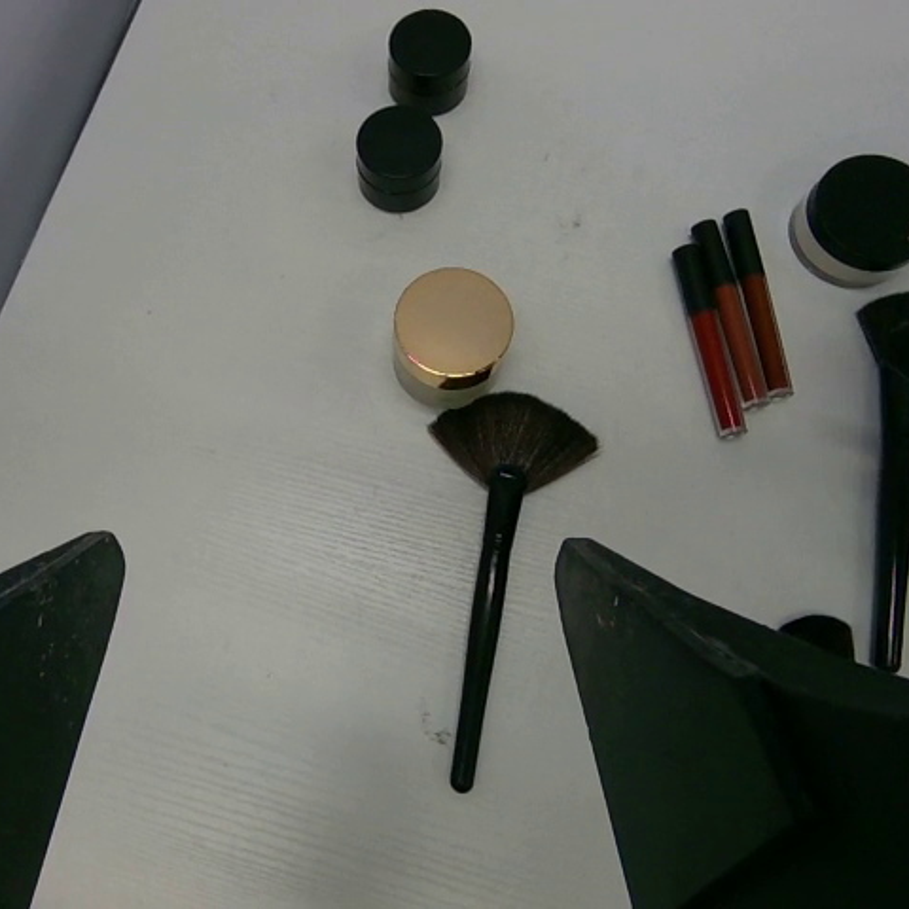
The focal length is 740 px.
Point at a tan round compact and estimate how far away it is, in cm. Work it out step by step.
Position in the image: (455, 322)
Edges: (453, 267), (453, 406)
Apparent size = 406 - 267 = 139 px
Physical size: about 6.5 cm
Depth = focal length * physical size / apparent size = 740 * 6.5 / 139 = 34.6 cm
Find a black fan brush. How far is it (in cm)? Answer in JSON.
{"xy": [510, 440], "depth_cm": 35.8}
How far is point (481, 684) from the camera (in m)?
0.33
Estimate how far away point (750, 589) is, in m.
0.35
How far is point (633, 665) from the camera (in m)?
0.11
